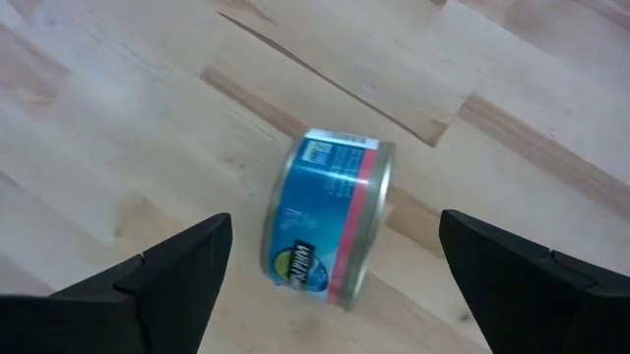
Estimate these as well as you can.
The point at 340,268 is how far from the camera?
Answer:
approximately 126 millimetres
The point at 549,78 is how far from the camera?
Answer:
approximately 197 millimetres
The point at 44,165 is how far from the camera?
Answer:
approximately 223 millimetres
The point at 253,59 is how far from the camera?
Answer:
approximately 212 millimetres
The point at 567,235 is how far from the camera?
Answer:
approximately 194 millimetres
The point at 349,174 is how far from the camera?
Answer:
approximately 130 millimetres
